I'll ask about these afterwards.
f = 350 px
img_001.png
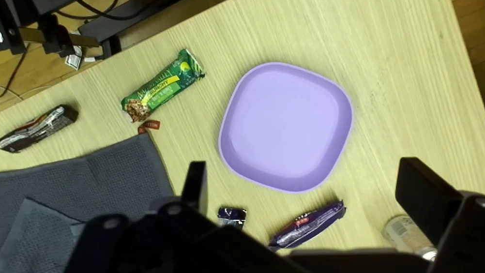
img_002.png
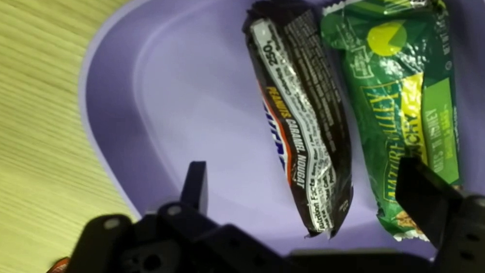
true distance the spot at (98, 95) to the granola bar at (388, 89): 13.6 centimeters
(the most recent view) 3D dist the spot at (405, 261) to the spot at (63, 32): 18.1 centimeters
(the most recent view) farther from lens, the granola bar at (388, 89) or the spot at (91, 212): the spot at (91, 212)
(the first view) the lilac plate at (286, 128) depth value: 54.9 centimeters
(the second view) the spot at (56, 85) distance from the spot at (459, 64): 20.3 centimeters
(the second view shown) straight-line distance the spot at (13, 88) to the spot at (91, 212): 9.5 centimeters
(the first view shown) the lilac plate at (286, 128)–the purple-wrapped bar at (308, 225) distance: 15.8 centimeters
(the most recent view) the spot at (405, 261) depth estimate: 9.0 centimeters
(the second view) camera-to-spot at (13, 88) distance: 19.9 centimeters
